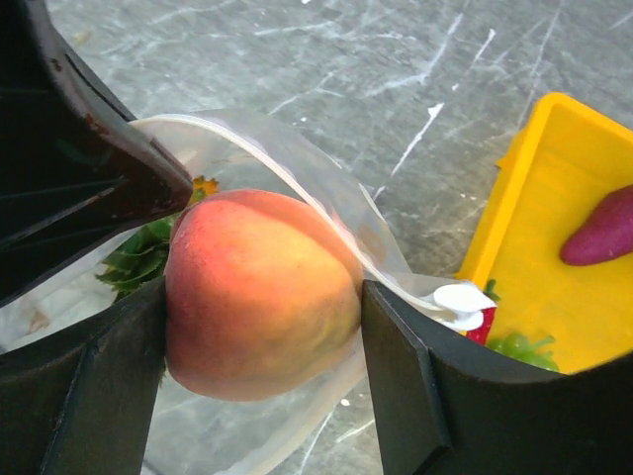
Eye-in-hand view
**Estimate the camera's range to the peach. Report lengths in centimeters. Round it. Say it as you would aloud.**
twelve centimetres

**What's the peach's width in centimeters? Round it. Say it as you would aloud.**
six centimetres

